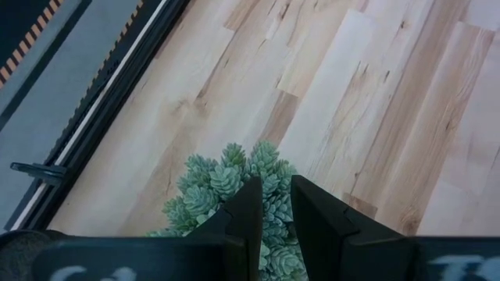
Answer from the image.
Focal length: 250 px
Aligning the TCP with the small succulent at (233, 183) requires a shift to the left.
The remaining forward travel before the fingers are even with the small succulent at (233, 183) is 6 cm.
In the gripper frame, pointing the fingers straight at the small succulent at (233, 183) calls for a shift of 2 cm left and 3 cm down.
